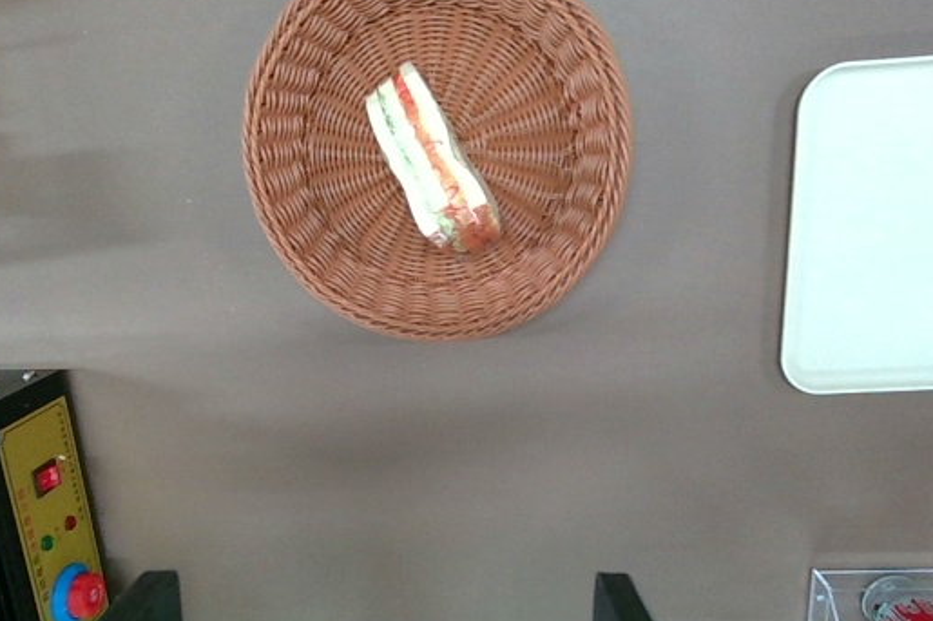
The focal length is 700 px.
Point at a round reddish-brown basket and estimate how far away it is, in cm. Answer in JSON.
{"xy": [314, 221], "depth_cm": 58.0}
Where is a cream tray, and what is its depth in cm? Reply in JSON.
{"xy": [912, 221], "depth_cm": 55.9}
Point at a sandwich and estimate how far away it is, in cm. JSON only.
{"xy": [432, 158], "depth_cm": 48.4}
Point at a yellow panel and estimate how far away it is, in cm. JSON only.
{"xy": [44, 513], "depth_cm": 61.0}
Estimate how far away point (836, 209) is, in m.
0.56
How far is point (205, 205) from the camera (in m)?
0.60
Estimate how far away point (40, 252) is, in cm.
62.5
